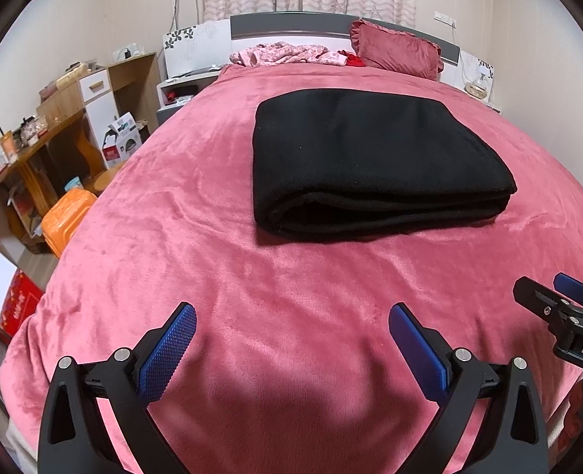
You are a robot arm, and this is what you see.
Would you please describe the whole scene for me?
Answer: A bed with a pink cover fills most of the view, with a folded black piece of fabric lying on it and a red pillow near the headboard. Wooden furniture and assorted household items stand along the left side of the room. Black gripper parts with ridged blue-grey pads reach in from the bottom and right edges.
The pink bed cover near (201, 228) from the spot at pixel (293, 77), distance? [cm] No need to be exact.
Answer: 73cm
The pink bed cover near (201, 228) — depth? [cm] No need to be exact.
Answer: Around 21cm.
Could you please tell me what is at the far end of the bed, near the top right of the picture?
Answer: A red pillow
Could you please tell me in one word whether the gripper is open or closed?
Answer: Open
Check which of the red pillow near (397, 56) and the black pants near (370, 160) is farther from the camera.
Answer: It's the red pillow.
